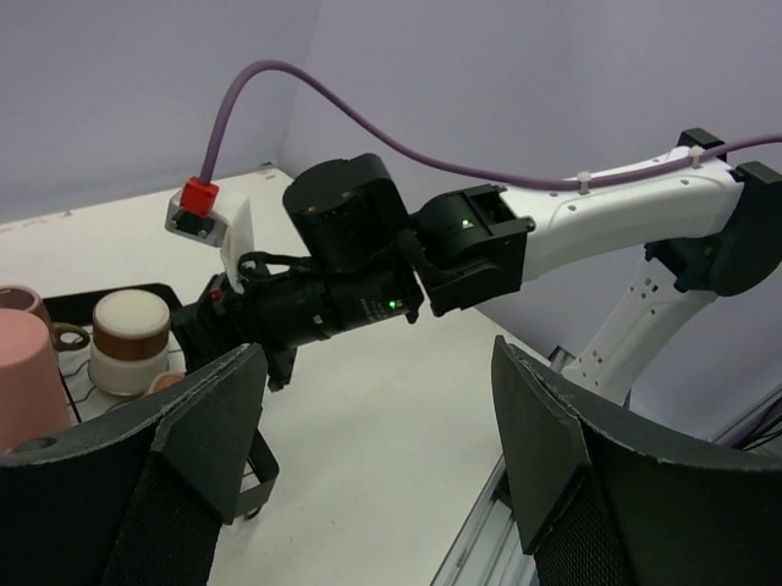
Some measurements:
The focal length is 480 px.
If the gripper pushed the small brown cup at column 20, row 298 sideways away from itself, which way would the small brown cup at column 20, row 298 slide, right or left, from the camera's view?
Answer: left
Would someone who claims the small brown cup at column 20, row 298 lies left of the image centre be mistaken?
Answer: no
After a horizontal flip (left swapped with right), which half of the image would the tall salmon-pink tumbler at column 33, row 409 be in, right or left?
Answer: right
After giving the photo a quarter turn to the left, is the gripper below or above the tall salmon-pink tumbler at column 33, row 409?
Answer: above
